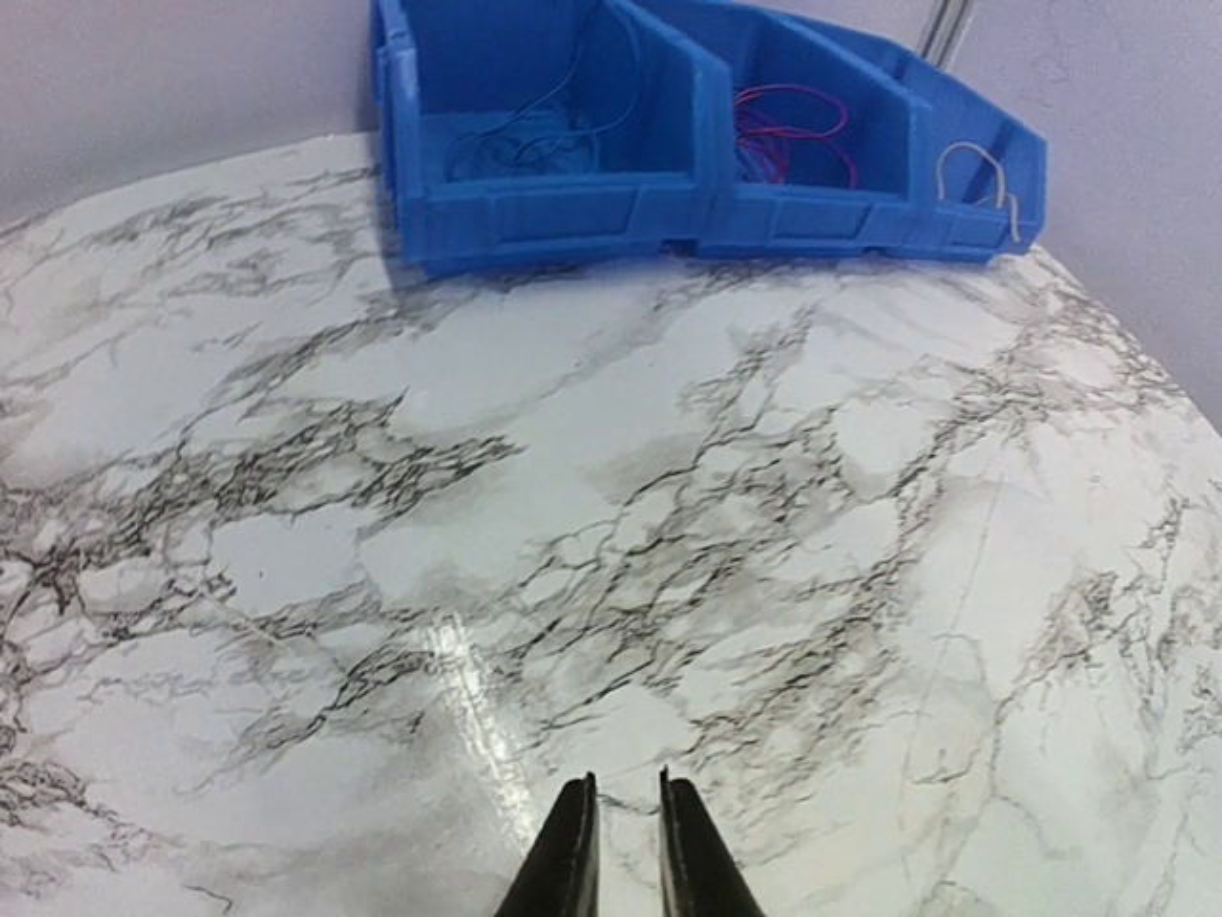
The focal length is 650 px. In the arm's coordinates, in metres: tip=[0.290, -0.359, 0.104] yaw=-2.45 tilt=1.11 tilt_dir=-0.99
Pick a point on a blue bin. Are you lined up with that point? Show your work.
Blue bin: pixel (520, 190)
Going straight down, the gripper lands at: (567, 849)
Gap right in the picture ≈ -0.040 m
Gap up in the picture ≈ 0.247 m
Picture right, in the arm's axes = (cos(yaw), sin(yaw)) = (cos(-2.45), sin(-2.45)) = (-0.770, -0.638)
Picture up, in the arm's axes = (-sin(yaw), cos(yaw)) = (0.638, -0.770)
Move = gap right × picture right + gap up × picture up = -0.040 × (-0.770, -0.638) + 0.247 × (0.638, -0.770) = (0.188, -0.165) m
Target = tip + move = (0.290, -0.359) + (0.188, -0.165) = (0.478, -0.524) m
Length of the move = √(0.188² + (-0.165)²) = 0.250 m
Lined up (within 0.02 m)? 0.250 ≥ 0.02, so no
